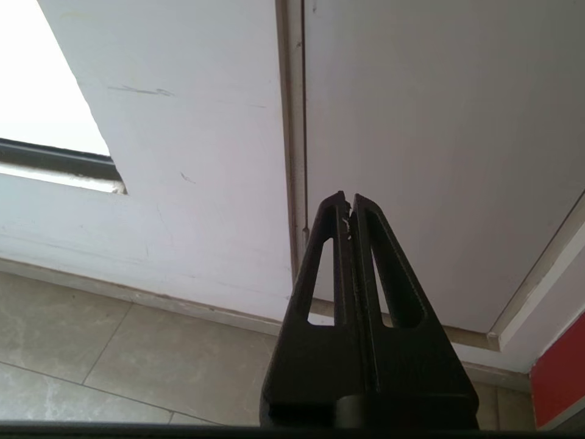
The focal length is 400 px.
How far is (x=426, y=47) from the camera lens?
56.0 cm

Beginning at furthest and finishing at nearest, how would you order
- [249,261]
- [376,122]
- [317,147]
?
[249,261], [317,147], [376,122]

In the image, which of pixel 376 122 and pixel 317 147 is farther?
pixel 317 147

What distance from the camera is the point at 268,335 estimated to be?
4.122 ft

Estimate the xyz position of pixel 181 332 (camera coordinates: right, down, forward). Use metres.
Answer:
(-0.351, 0.360, 1.279)

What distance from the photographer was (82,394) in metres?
1.160

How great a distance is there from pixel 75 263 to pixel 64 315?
0.194 m

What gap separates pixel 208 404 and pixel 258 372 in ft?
0.528

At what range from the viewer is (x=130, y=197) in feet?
3.161

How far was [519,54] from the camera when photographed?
20.89 inches

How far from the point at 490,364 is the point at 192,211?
90.1 cm

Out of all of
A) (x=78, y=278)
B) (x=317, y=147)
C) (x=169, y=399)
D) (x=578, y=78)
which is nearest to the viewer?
(x=578, y=78)

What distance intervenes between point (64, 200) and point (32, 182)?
3.33 inches

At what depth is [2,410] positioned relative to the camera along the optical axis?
1143mm

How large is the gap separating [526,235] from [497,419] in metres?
0.610

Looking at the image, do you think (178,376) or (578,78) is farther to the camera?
(178,376)

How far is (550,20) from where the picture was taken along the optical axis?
0.491m

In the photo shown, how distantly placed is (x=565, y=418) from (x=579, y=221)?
434mm

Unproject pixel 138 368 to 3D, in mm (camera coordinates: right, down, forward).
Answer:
(-461, 447, 1206)

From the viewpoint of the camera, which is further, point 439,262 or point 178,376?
point 178,376

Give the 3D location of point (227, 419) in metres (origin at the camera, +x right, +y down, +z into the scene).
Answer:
(-0.177, 0.548, 1.089)

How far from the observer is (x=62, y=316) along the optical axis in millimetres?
1339

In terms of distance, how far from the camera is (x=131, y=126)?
79.6 cm
